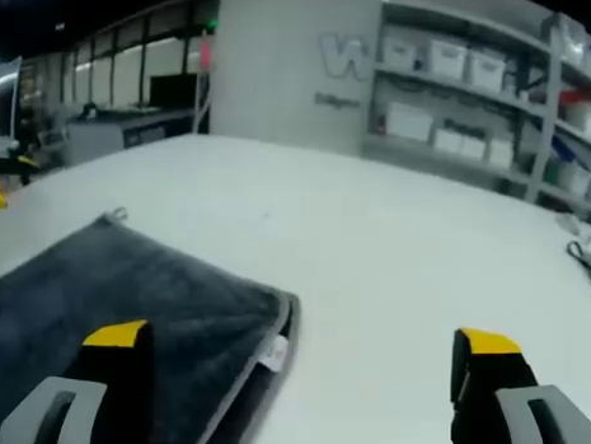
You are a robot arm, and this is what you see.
What's the camera depth reading for the spot at pixel [151, 167] (centimeters)?
Answer: Approx. 66 cm.
Say how far the spot at pixel [353, 148] is from the spot at pixel [151, 167]. Report lengths in centimeters.
Answer: Approx. 219 cm.
Report the point-to-point distance between the spot at pixel [351, 74] and the spot at pixel [334, 247]. Report lengths in centimeters.
Answer: Approx. 239 cm.
